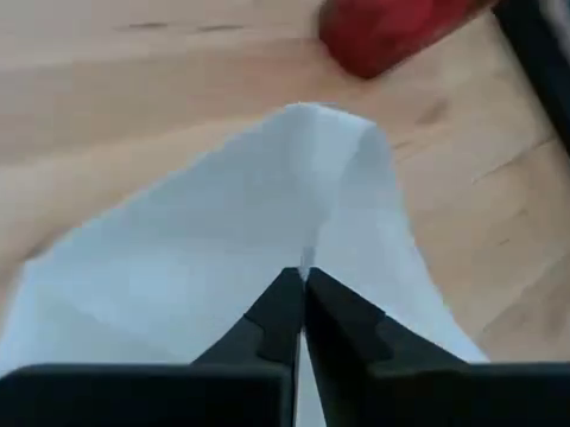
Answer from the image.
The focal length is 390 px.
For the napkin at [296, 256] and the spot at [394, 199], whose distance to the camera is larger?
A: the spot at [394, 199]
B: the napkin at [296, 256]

A

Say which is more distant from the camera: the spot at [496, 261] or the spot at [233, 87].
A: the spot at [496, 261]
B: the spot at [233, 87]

A

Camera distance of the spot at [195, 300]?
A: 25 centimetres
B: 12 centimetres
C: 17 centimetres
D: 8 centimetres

C

